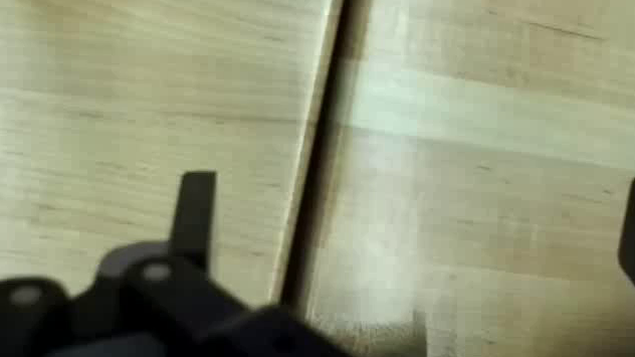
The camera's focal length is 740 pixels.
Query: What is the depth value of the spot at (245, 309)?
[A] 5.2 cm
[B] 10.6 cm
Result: [B]
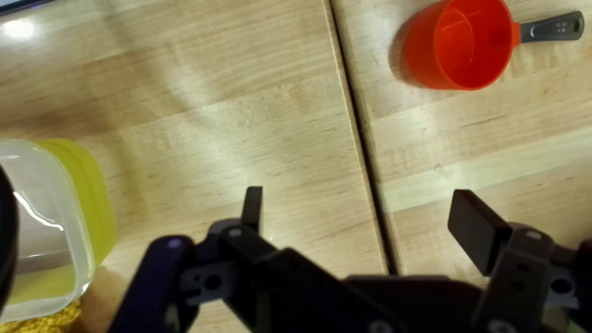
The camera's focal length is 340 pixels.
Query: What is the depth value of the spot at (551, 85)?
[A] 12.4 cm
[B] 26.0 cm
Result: [B]
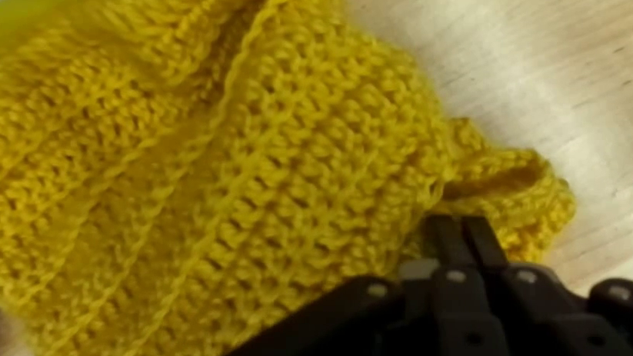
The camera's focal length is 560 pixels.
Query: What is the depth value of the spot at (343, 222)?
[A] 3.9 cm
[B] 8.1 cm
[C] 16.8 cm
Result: [C]
